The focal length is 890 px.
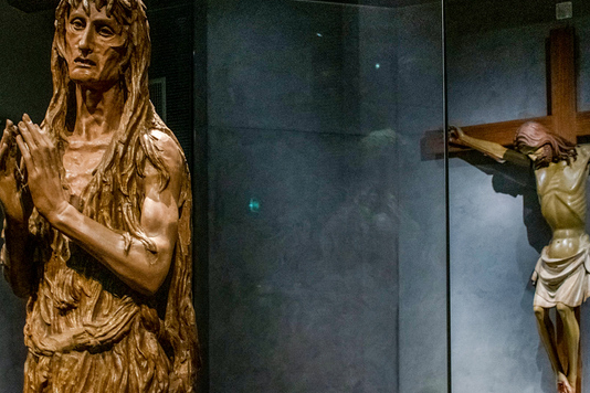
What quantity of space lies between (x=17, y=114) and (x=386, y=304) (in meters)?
1.37

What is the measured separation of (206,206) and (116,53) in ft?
2.95

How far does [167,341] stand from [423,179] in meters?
1.20

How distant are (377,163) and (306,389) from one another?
79 centimetres

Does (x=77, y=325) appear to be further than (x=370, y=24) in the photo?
No

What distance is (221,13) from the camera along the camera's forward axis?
9.88 ft

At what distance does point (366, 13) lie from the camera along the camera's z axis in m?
3.02

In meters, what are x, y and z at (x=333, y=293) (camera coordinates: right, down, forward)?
(0.13, 0.33, 3.00)

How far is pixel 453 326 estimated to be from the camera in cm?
338

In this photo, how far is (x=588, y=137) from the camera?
10.5 feet

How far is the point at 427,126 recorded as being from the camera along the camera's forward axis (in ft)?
10.0

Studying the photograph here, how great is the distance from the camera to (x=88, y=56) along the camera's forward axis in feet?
7.13

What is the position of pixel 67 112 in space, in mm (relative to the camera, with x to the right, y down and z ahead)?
(-583, -217, 2295)

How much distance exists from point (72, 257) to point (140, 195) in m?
0.22

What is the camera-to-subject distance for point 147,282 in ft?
6.79

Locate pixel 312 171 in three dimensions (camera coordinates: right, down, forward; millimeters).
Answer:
(58, -85, 3028)

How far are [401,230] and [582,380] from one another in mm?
866

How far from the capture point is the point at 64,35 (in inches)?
87.1

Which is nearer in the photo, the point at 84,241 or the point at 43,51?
the point at 84,241

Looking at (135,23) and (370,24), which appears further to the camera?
(370,24)

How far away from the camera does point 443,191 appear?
308 centimetres
